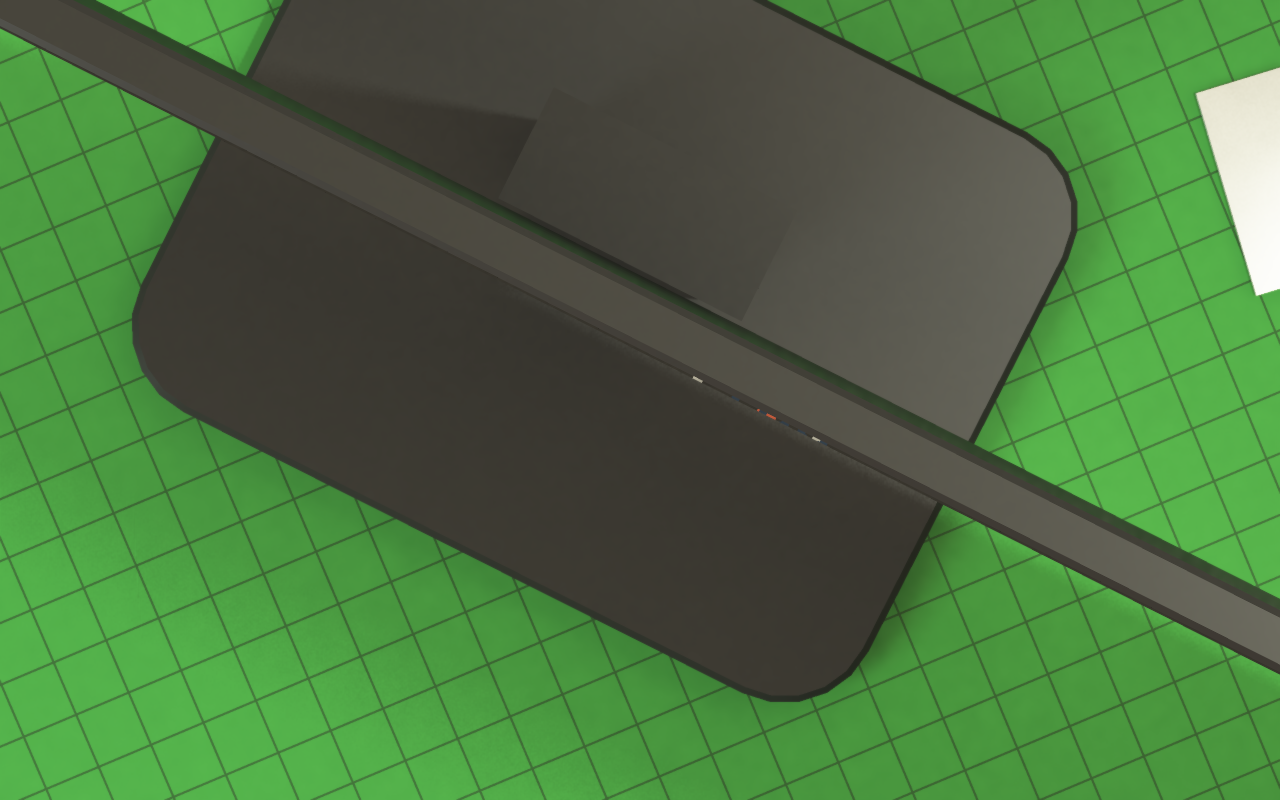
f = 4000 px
When pixel [741, 365] and pixel [530, 488] are compared by camera distance, the farther is pixel [530, 488].
From pixel [481, 702] to pixel [741, 365] it is 53 cm.
In this image, the depth of pixel [244, 50] is roughly 108 cm.
In camera coordinates, pixel [422, 37] has a depth of 107 cm.
From the lens, pixel [481, 702] is about 109 cm away.
From where the picture was taken, pixel [451, 128] is about 107 cm away.
